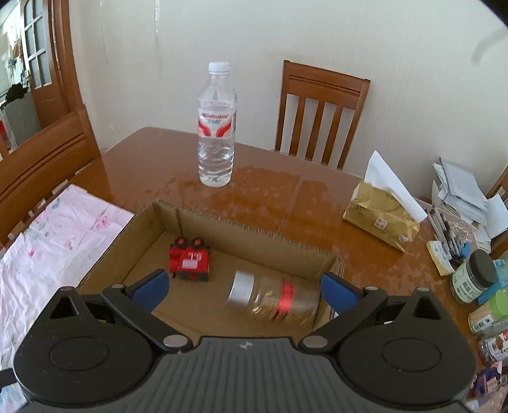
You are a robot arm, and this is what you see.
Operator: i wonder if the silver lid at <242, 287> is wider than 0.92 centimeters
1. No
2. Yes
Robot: 2
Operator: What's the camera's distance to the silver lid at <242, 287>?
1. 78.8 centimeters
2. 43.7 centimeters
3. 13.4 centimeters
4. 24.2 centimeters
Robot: 4
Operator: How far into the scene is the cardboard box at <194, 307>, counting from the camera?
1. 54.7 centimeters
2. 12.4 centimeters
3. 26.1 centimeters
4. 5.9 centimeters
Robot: 3
